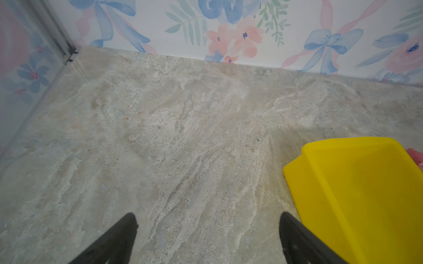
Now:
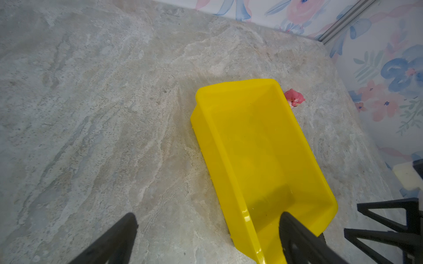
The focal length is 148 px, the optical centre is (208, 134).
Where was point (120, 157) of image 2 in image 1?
[221, 197]
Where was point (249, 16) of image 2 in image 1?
[335, 70]
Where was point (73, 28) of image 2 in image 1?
[194, 90]
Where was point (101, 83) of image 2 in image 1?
[209, 130]
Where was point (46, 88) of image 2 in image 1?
[176, 131]
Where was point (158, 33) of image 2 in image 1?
[251, 90]
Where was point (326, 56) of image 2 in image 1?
out of view
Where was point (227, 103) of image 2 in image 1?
[327, 159]
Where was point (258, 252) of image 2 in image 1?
out of view
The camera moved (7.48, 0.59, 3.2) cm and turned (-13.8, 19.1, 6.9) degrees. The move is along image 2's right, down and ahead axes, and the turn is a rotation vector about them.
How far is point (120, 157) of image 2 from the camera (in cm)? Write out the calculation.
Match in image 1: (221, 197)
Lens distortion: small
With the camera's turn undone = (221, 197) rotated by (13.8, -19.1, -6.9) degrees = (177, 160)
Parallax in x = 177 − 120 = 57 px
Pixels from centre = 177 − 208 = -31 px
Depth = (focal length × move right − pixels from centre × move ahead) ÷ parallax = (148 × 7.48 − (-31) × 3.2) ÷ 57 = (1107.04 − (-99.2)) ÷ 57 = 1206.24 ÷ 57 = 21.2 cm
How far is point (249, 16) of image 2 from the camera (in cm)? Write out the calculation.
Match in image 1: (335, 70)
Lens distortion: small, but non-square pixels can throw off triangulation
Depth by eye ≈ 47.5 cm
